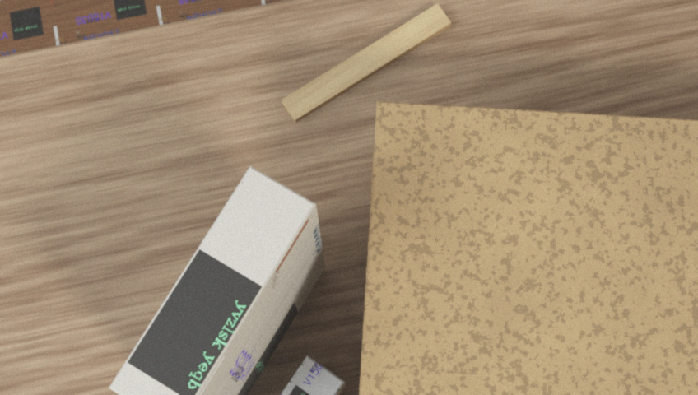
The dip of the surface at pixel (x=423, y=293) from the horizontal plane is 0°.
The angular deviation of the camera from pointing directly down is 14°.
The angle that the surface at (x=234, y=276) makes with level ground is 0°.
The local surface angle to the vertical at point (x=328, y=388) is 90°.
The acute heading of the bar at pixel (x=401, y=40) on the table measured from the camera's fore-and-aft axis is 58°.
